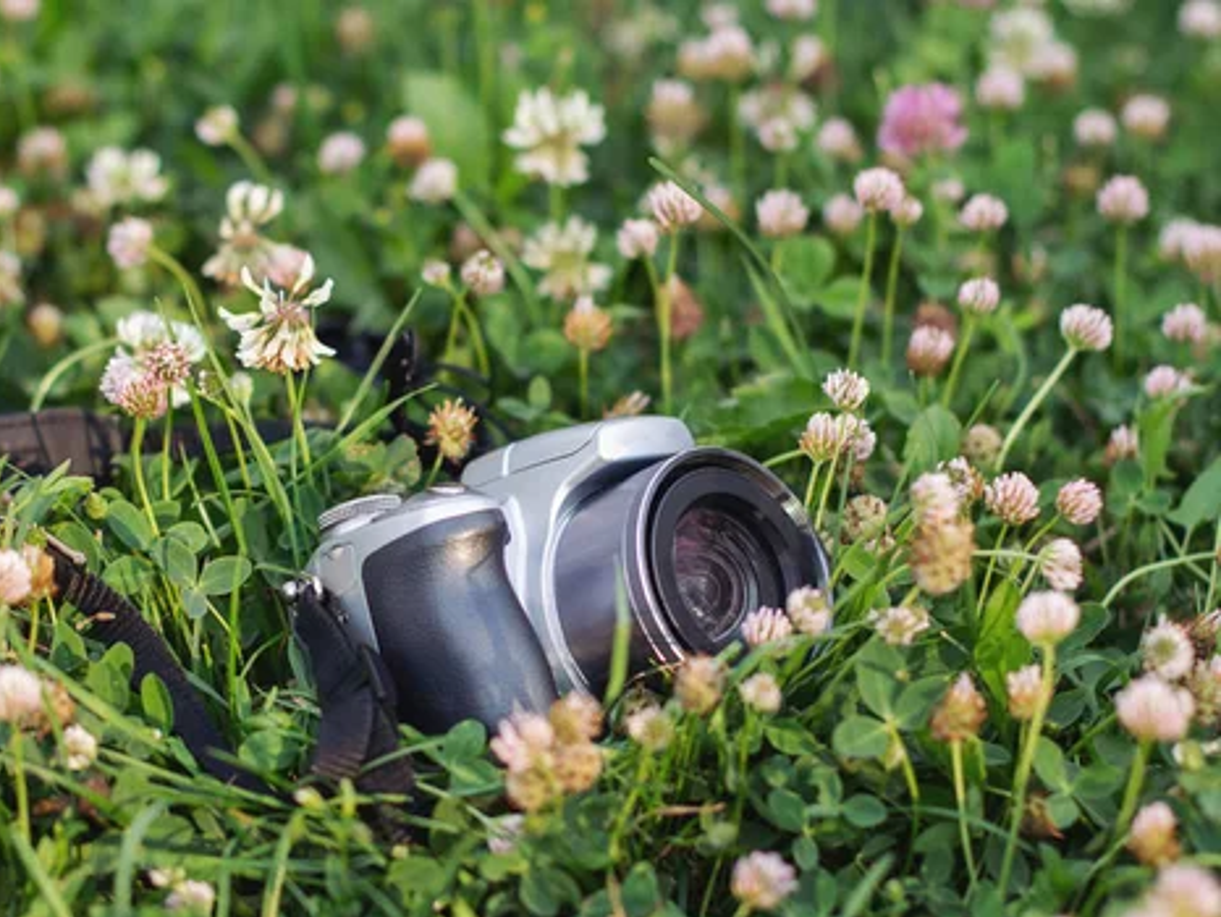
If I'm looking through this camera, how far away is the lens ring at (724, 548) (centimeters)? Looks like 68.1 cm.
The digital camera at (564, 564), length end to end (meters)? Somewhere around 0.115 m.
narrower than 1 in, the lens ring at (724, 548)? No
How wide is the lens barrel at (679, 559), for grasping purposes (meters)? Approximately 0.065 m.
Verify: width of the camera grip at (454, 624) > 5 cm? No
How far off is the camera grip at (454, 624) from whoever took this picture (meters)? Approximately 0.648 m.
